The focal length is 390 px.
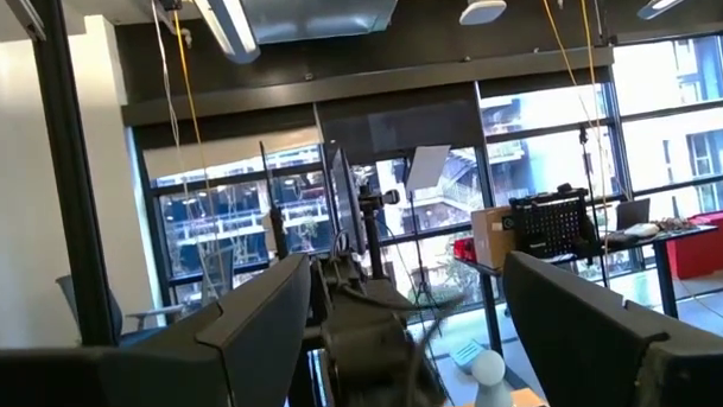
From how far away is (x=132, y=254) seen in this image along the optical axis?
3.332 m

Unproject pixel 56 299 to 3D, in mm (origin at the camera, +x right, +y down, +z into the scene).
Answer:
(-2372, 748, 3051)

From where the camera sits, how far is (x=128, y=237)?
3.335 meters

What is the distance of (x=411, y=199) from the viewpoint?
3.592 meters

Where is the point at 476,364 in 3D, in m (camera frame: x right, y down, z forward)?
(0.163, 0.227, 0.535)

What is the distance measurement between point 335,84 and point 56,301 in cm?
289.6

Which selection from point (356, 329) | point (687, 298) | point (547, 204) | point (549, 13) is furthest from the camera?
point (549, 13)

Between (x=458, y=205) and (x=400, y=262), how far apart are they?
79.7 centimetres

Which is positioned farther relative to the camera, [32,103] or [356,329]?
[32,103]

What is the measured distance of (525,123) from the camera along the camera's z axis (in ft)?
12.459

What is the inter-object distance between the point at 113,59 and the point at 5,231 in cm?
162.2

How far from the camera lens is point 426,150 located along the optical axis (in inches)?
131.43

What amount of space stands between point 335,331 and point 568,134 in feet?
13.728

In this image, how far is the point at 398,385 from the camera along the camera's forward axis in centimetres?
27.4

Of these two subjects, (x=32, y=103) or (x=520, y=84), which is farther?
(x=520, y=84)

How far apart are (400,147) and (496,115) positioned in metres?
1.029

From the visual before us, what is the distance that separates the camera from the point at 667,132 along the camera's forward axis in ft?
12.968

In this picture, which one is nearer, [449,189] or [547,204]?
[547,204]

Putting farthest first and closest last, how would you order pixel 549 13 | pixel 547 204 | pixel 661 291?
pixel 549 13
pixel 661 291
pixel 547 204

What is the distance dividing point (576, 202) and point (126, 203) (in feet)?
11.450

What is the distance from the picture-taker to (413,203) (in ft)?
12.191

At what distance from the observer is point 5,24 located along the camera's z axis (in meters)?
2.900

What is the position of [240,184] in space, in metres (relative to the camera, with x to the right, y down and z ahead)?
(-1.125, -0.179, 3.624)
